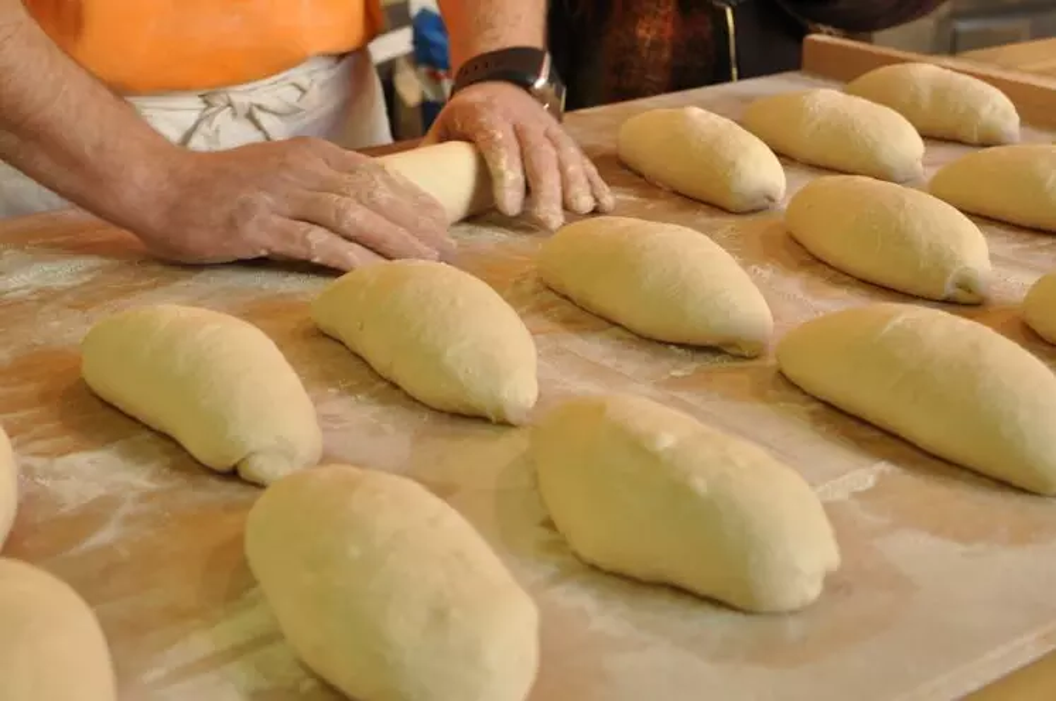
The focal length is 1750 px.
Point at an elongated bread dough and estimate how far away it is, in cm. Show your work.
Position in the image: (682, 503)
Edges: (535, 436), (831, 571)
Span in pixels = sqrt((831 - 535)^2 + (571 - 436)^2) = 325 px
True span ≈ 14.6 cm
Distance from the camera = focal length * true span / span in pixels = 1750 * 14.6 / 325 = 78.6 cm
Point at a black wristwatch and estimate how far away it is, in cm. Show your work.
Position in the image: (516, 74)
Edges: (462, 64), (563, 85)
Span in pixels = sqrt((563 - 462)^2 + (85 - 64)^2) = 103 px
True span ≈ 7.2 cm
Distance from the camera = focal length * true span / span in pixels = 1750 * 7.2 / 103 = 122.3 cm
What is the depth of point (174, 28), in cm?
116.8
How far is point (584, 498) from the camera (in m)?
0.800
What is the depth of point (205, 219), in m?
1.030
